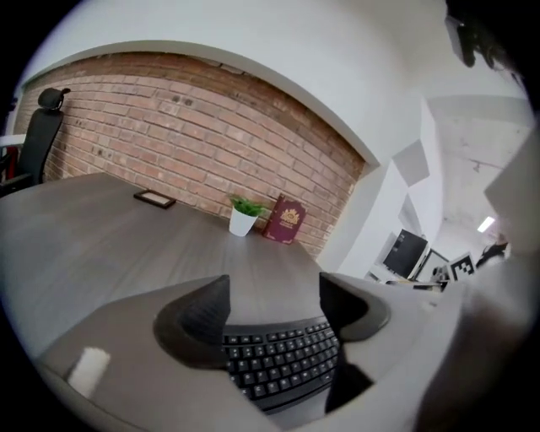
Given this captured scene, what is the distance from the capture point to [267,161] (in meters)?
0.577

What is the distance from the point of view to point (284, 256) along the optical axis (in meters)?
0.508

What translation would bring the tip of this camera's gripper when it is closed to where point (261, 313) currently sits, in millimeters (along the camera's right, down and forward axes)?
(-30, 152, 113)

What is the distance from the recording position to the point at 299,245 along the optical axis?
27.67 inches

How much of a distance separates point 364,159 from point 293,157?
1.646ft

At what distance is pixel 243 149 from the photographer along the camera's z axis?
0.532 meters

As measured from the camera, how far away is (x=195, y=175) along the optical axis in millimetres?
507

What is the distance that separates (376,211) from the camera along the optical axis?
63.6 centimetres

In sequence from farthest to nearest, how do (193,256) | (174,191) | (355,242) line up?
(355,242) > (174,191) > (193,256)

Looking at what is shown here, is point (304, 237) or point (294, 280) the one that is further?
point (304, 237)

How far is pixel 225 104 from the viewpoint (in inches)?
17.35

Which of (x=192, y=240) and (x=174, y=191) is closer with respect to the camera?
(x=192, y=240)

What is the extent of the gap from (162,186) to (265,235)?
0.544 metres

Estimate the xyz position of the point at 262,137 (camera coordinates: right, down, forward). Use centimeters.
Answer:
(-4.2, -35.6, 53.6)

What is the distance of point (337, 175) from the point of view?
707 millimetres

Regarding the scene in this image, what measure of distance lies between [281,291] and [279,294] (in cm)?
1.5

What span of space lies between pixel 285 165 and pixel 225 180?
0.979 feet

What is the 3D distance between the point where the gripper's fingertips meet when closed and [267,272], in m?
0.286

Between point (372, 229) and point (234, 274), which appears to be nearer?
point (234, 274)

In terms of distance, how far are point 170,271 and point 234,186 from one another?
1.454ft

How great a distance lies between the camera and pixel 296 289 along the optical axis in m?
0.341

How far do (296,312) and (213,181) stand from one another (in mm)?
578

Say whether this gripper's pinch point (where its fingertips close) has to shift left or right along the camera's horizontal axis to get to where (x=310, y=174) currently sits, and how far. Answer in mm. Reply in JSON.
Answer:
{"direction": "right", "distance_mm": 200}

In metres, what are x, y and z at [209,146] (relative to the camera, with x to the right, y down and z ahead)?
(-0.274, -0.300, 0.487)

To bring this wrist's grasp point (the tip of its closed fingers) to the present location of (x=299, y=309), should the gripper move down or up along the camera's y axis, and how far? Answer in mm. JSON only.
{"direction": "down", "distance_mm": 185}

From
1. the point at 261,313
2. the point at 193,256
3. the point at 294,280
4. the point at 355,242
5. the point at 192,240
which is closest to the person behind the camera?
the point at 261,313

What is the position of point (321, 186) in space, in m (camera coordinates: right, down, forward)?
(0.291, -0.160, 0.702)
